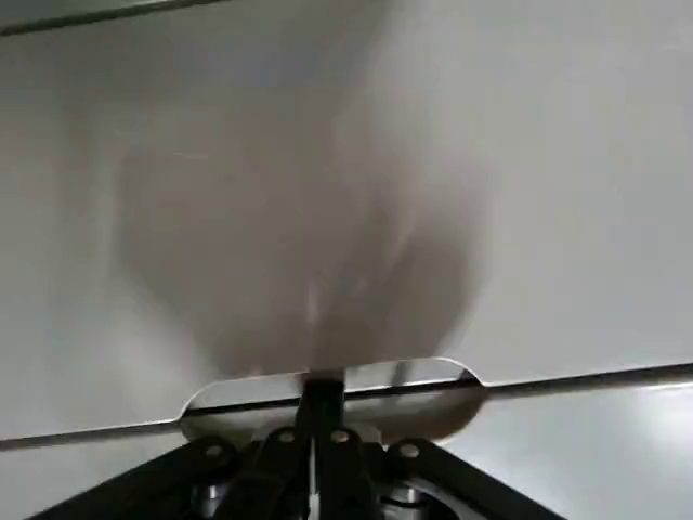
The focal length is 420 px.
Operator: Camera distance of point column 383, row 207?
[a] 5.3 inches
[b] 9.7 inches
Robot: [a]
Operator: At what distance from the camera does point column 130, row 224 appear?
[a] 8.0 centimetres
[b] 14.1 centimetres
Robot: [b]
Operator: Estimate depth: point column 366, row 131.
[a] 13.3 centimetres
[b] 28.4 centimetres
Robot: [a]
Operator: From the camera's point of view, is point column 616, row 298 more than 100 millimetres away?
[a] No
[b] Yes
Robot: [b]
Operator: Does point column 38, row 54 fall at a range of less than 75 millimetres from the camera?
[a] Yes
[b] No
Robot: [b]
